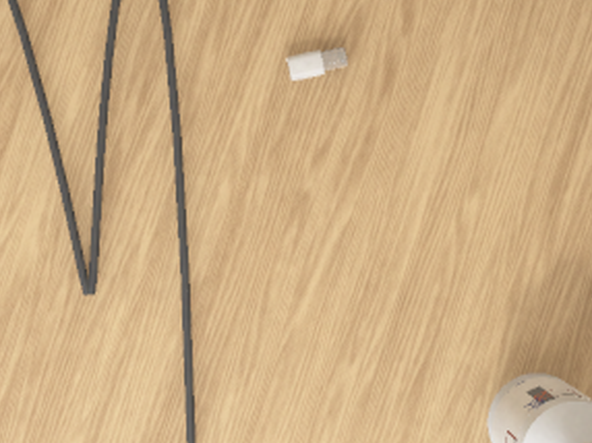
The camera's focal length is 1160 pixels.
1. please estimate depth for the plug at (315,63)
Use mm. A rough figure will do. Format: JSON
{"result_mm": 714}
2. How far away from the viewer does the surface at (257,141) sit, in mm? A rough figure will do. Format: JSON
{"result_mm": 728}
3. does the camera sit more than 300 millimeters from the surface at (568,421)
Format: JSON
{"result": true}
4. Please give distance of the plug at (315,63) from the surface at (568,421). Use mm. A rough figure will do. Format: JSON
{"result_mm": 258}
5. What's the range from the camera to the surface at (87,290), in mm? A rough figure will do. Format: JSON
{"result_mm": 722}
6. Where along the depth axis is the surface at (566,398), counting from the camera, in mm? A rough figure will do. Format: JSON
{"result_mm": 660}
